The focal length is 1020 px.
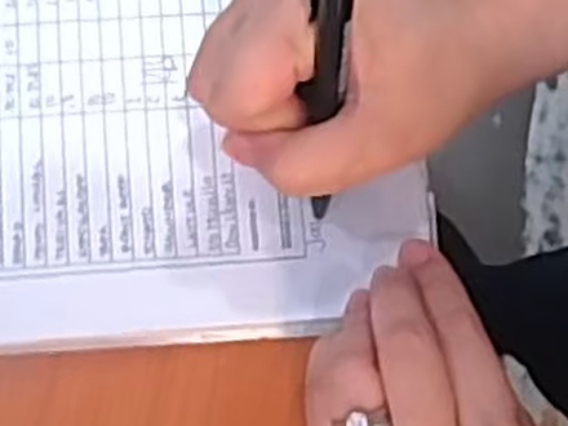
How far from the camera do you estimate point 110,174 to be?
1.189 feet

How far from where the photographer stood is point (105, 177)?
36.2 centimetres

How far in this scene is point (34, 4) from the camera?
37.6 centimetres

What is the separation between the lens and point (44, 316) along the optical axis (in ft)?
1.15

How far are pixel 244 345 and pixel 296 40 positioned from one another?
117 mm

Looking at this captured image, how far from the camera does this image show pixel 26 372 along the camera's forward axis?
35.6cm

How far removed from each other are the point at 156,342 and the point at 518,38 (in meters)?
0.16

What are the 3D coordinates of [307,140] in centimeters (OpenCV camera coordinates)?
(0.7, -2.2, 31.4)

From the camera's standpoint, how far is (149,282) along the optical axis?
354mm

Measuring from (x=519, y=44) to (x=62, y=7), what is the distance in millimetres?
167

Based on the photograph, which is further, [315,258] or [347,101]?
[315,258]

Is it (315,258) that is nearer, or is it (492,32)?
(492,32)

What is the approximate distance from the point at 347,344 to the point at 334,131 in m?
0.07

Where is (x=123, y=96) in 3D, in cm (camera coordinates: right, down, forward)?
(-5.9, -4.2, 37.1)

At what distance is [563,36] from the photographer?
1.088 feet

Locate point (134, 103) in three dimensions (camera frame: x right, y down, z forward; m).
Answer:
(-0.055, -0.040, 0.371)

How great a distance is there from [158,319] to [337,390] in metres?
0.07

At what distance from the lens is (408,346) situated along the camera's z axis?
30.8cm

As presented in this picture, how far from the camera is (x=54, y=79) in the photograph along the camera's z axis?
0.37 m

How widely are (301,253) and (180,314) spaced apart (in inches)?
1.89
